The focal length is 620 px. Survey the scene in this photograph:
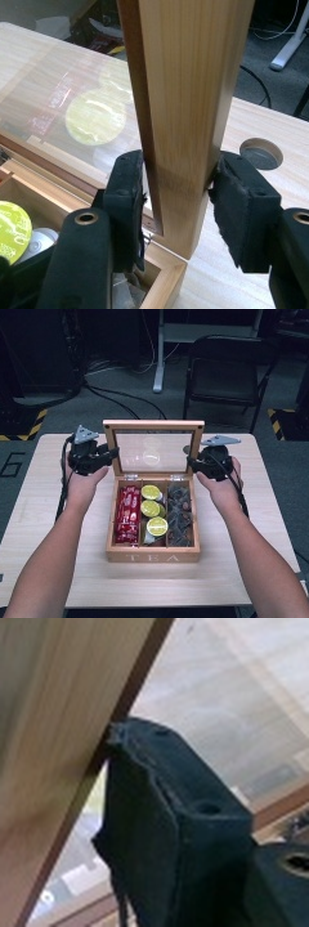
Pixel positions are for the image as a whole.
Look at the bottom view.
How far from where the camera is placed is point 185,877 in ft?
0.26

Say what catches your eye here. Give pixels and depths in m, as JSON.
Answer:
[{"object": "rail", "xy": [47, 724], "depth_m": 0.088}]

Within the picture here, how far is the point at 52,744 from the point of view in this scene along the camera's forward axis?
0.09m

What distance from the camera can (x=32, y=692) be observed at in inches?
3.20

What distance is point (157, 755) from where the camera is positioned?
3.70 inches

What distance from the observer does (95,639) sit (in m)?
0.08

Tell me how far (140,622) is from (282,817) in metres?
0.21

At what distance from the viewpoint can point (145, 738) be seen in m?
0.10

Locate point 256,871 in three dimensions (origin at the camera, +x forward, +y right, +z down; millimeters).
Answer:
(73, 10, 11)

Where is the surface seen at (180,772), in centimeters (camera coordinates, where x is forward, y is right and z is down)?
(9.0, 0.3, 0.0)

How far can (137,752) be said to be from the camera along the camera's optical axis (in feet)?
0.31

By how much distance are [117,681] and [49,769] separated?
1.8cm

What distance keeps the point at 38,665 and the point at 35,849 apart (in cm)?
5.5

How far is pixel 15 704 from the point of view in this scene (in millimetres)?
83
